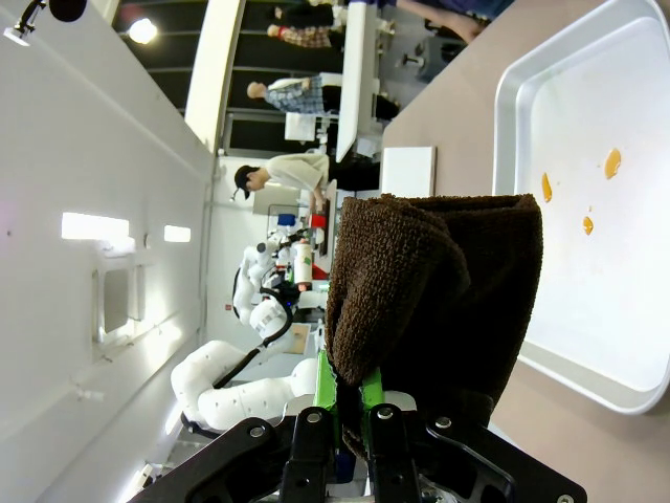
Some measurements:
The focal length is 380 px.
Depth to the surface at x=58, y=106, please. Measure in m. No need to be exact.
1.79
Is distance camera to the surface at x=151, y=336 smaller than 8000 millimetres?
yes
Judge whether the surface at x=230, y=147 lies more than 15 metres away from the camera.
no
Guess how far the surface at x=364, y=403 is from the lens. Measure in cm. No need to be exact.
11
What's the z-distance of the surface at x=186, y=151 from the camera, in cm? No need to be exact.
471
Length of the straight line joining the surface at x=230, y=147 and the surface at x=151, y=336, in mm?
3946
